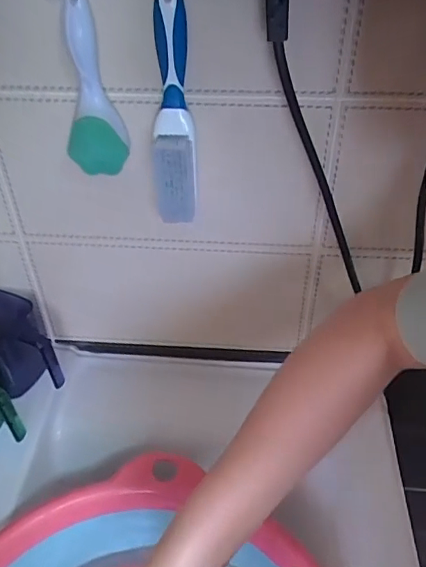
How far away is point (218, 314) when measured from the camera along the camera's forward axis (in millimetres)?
580

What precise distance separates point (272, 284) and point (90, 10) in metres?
0.306

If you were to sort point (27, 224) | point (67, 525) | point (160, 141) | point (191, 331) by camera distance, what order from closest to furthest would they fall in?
point (160, 141), point (67, 525), point (27, 224), point (191, 331)

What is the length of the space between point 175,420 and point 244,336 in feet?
0.415

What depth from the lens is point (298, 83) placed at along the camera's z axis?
480 mm

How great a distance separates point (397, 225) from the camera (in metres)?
0.484

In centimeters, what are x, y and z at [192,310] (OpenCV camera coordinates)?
(-2.4, 3.1, 58.1)

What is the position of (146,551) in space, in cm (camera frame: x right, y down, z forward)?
(-6.4, 25.8, 49.2)

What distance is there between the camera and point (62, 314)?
1.955 ft

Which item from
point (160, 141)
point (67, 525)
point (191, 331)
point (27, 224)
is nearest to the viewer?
point (160, 141)

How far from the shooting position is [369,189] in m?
0.459

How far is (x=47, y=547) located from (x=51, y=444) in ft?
0.439

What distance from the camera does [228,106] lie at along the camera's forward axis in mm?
418

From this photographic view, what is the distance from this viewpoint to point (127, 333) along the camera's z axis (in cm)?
61.1

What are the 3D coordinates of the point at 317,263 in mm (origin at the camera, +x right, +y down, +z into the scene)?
(106, -20, 520)

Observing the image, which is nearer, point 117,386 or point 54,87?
point 54,87

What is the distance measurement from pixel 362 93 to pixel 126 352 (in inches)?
15.74

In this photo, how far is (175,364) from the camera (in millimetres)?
627

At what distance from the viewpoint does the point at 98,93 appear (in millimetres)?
407

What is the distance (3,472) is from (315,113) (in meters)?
0.474

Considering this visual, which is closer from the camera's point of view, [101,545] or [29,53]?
[29,53]

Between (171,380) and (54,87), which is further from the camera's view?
(171,380)

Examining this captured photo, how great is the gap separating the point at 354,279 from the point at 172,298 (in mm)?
205
